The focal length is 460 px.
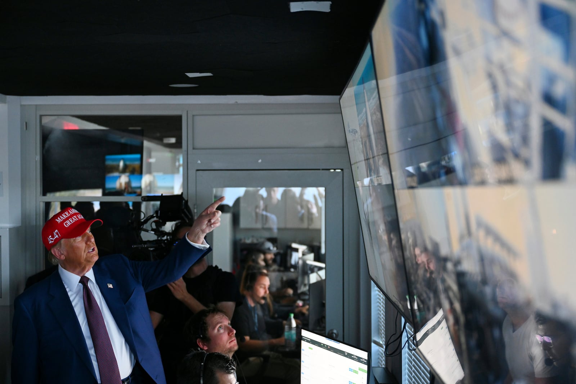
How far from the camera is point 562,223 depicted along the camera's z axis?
432 millimetres

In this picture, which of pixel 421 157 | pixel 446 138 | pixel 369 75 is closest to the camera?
pixel 446 138

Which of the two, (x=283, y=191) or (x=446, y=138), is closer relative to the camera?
(x=446, y=138)

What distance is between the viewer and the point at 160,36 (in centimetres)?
196

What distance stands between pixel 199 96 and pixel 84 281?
1678mm

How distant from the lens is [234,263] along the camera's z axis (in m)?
3.39

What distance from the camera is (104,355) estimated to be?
2.04m

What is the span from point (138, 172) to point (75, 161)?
20.0 inches

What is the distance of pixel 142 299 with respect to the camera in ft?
7.66

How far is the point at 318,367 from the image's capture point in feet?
7.22

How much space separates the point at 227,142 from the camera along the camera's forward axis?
11.1ft

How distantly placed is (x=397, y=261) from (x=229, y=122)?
2248 mm

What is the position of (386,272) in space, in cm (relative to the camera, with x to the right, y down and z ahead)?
(37, 30, 169)

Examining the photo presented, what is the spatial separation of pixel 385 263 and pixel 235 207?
187cm

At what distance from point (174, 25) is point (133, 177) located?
185 cm

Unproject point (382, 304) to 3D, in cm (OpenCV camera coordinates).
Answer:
(62, 73, 298)

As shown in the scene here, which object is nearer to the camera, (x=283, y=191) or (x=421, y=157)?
(x=421, y=157)

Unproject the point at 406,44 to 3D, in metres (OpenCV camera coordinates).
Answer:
(0.25, -0.31, 0.96)

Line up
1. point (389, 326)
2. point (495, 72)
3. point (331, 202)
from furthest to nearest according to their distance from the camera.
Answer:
point (331, 202)
point (389, 326)
point (495, 72)

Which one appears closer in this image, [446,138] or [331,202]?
[446,138]

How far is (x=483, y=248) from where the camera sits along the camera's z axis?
2.11 ft

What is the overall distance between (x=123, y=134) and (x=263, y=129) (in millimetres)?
1072

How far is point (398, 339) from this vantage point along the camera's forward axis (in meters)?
2.50
